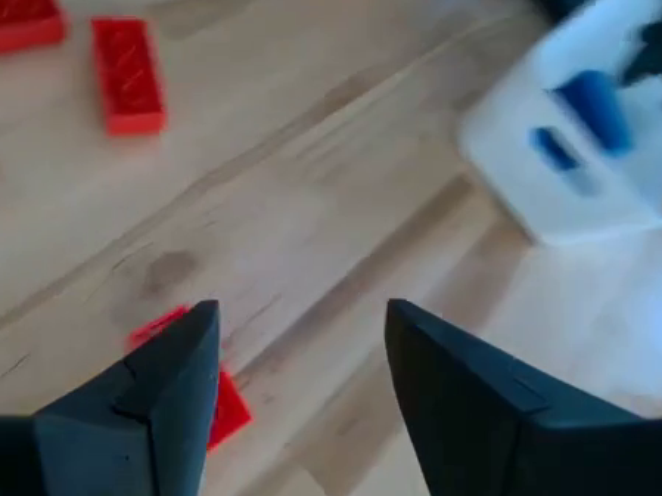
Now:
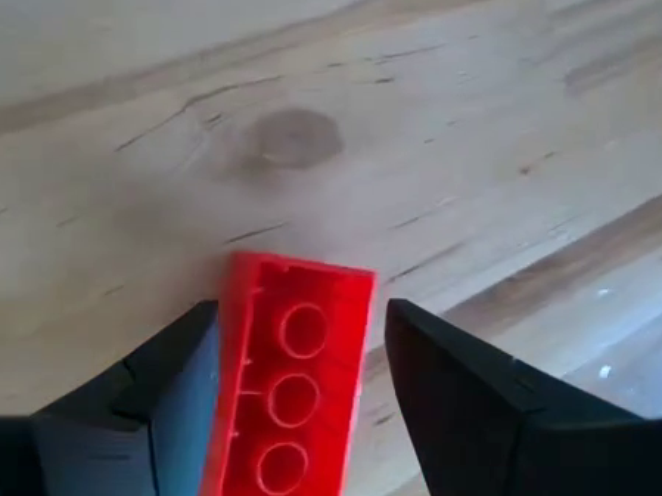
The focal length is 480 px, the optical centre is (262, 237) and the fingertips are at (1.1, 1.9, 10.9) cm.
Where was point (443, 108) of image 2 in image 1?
[246, 226]
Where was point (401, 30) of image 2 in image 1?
[210, 197]
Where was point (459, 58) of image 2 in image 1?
[246, 199]
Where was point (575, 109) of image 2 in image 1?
[327, 201]
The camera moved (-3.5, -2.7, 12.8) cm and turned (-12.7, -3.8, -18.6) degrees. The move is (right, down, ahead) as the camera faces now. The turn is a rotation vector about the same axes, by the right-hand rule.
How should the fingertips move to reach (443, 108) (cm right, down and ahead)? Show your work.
Same point in image 1: (246, 226)
Lens distortion: small
Without the rotation = (246, 226) rotated by (12.7, 3.8, 18.6) degrees = (299, 120)
Shift in x = 299 - 443 = -144 px
Pixels from centre = 299 - 262 = 37 px
Depth = (focal length · move right - pixels from centre · move ahead) / shift = (480 · (-3.5) - 37 · 12.8) / (-144) = (-1680 - 473.6) / (-144) = -2153.6 / (-144) = 15.0 cm
Right of the camera = (x - centre x) · depth / focal length = (443 - 262) · 15.0 / 480 = 5.7 cm
Down from the camera = (y - centre y) · depth / focal length = (108 - 237) · 15.0 / 480 = -4.0 cm
From the fingertips = (right, down, depth) - fingertips = (5.7, -4.0, 15.0) - (1.1, 1.9, 10.9) = (4.6, -5.9, 4.1) cm
Between the fingers? no
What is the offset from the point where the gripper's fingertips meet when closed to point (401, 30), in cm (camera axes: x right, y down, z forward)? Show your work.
Same point in image 1: (210, 197)
Lens distortion: small
Without the rotation = (210, 197) rotated by (12.7, 3.8, 18.6) degrees = (274, 78)
Shift in x = 274 - 401 = -127 px
Pixels from centre = 274 - 262 = 12 px
Depth = (focal length · move right - pixels from centre · move ahead) / shift = (480 · (-3.5) - 12 · 12.8) / (-127) = (-1680 - 153.6) / (-127) = -1833.6 / (-127) = 14.4 cm
Right of the camera = (x - centre x) · depth / focal length = (401 - 262) · 14.4 / 480 = 4.2 cm
Down from the camera = (y - centre y) · depth / focal length = (30 - 237) · 14.4 / 480 = -6.2 cm
From the fingertips = (right, down, depth) - fingertips = (4.2, -6.2, 14.4) - (1.1, 1.9, 10.9) = (3.1, -8.1, 3.5) cm
Between the fingers? no
